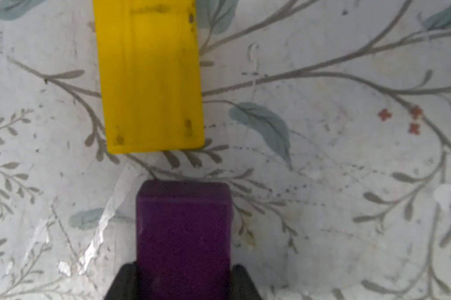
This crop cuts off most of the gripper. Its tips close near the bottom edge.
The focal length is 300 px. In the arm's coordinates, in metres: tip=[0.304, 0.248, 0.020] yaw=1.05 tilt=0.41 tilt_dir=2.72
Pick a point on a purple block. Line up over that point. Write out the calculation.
Purple block: pixel (183, 214)
Where the gripper would land: (188, 283)
Gap right in the image ≈ 0.000 m
Gap up in the image ≈ 0.023 m
Image right, in the arm's axes = (cos(yaw), sin(yaw)) = (cos(1.05), sin(1.05)) = (0.498, 0.867)
Image up, in the arm's axes = (-sin(yaw), cos(yaw)) = (-0.867, 0.498)
Move = gap right × image right + gap up × image up = 0.000 × (0.498, 0.867) + 0.023 × (-0.867, 0.498) = (-0.020, 0.011) m
New position = tip + move = (0.304, 0.248) + (-0.020, 0.011) = (0.284, 0.259) m
Distance to move = √((-0.020)² + 0.011²) = 0.023 m
Lined up already (within 0.02 m)? 0.023 ≥ 0.02, so no
